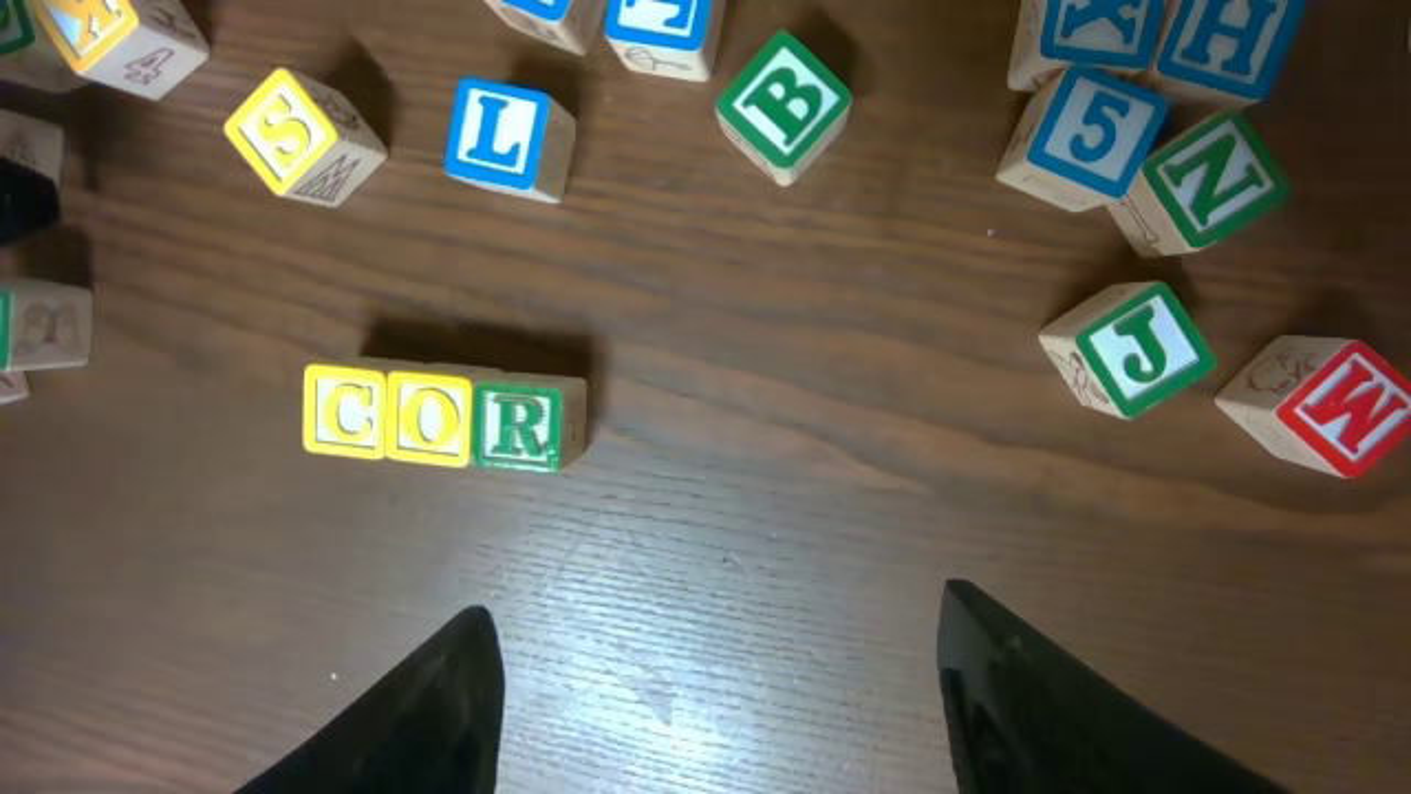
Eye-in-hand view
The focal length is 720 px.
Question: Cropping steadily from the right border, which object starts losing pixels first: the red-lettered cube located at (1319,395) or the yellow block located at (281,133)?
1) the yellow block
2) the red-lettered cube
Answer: 2

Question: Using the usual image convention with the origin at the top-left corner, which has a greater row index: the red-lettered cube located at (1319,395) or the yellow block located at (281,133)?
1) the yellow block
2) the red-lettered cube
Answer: 2

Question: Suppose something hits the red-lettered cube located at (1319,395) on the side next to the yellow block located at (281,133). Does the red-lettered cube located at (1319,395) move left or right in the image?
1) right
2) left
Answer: 1

